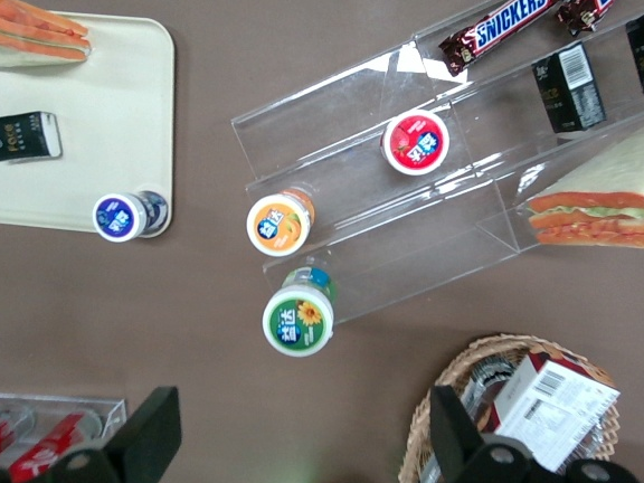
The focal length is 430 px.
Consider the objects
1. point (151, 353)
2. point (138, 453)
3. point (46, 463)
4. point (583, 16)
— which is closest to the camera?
point (138, 453)

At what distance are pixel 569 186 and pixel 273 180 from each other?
336 mm

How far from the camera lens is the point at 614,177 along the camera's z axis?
306 millimetres

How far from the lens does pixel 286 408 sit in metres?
0.605

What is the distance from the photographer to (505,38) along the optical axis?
0.490 m

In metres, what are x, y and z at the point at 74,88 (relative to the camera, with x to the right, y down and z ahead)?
(-0.311, -0.192, 0.547)

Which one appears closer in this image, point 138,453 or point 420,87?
point 138,453

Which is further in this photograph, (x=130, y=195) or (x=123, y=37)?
(x=123, y=37)

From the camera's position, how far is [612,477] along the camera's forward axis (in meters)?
0.085

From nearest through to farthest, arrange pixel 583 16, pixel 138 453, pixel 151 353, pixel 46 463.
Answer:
pixel 138 453 < pixel 583 16 < pixel 46 463 < pixel 151 353

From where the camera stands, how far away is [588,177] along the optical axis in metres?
0.331

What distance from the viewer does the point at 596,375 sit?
0.439m

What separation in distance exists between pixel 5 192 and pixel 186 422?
39.7cm

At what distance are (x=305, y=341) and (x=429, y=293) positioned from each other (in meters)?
0.271

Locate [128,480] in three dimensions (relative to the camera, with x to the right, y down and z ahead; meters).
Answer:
(-0.048, 0.059, 0.107)

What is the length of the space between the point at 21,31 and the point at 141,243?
10.44 inches

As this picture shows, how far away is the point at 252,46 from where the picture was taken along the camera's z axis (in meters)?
0.520

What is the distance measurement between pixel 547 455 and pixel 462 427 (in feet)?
1.503

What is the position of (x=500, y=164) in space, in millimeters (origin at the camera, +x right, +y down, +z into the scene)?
(218, -94, 518)

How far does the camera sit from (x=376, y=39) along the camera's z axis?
50.6cm

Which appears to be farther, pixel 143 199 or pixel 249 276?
pixel 249 276

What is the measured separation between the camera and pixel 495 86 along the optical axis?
50.3 cm

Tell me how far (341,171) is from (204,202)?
182 millimetres
